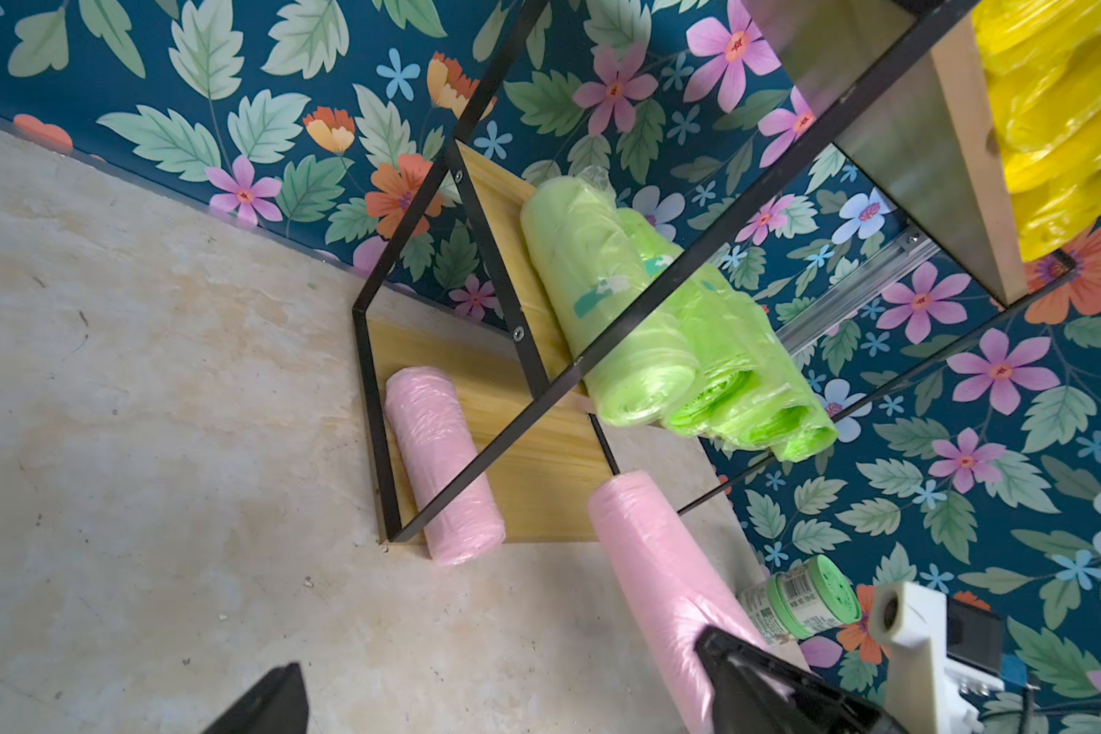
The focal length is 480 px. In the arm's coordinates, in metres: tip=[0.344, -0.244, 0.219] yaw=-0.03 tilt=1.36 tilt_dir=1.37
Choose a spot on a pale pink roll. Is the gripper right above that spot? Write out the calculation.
Pale pink roll: pixel (678, 592)
Going straight down, the gripper lands: below the image
Offset right in the image ≈ 0.153 m
Offset up in the image ≈ 0.096 m
Image right, in the arm's axes = (cos(yaw), sin(yaw)) = (cos(-0.03), sin(-0.03)) = (1.000, -0.030)
Image up, in the arm's axes = (-sin(yaw), cos(yaw)) = (0.030, 1.000)
Move = offset right · image right + offset up · image up = 0.153 · (1.000, -0.030) + 0.096 · (0.030, 1.000) = (0.156, 0.091) m
New position = tip + move = (0.344, -0.244) + (0.156, 0.091) = (0.500, -0.153) m
Distance to move = √(0.156² + 0.091²) = 0.181 m
Lined up (within 0.02 m)? 0.181 ≥ 0.02, so no
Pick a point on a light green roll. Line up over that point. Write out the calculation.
Light green roll: pixel (592, 270)
Going straight down, the gripper lands: below the image
Offset right in the image ≈ 0.036 m
Offset up in the image ≈ 0.190 m
Image right, in the arm's axes = (cos(yaw), sin(yaw)) = (cos(-0.03), sin(-0.03)) = (1.000, -0.030)
Image up, in the arm's axes = (-sin(yaw), cos(yaw)) = (0.030, 1.000)
Move = offset right · image right + offset up · image up = 0.036 · (1.000, -0.030) + 0.190 · (0.030, 1.000) = (0.042, 0.189) m
New position = tip + move = (0.344, -0.244) + (0.042, 0.189) = (0.386, -0.055) m
Distance to move = √(0.042² + 0.189²) = 0.194 m
Lined up before moving (within 0.02 m)? 0.194 ≥ 0.02, so no
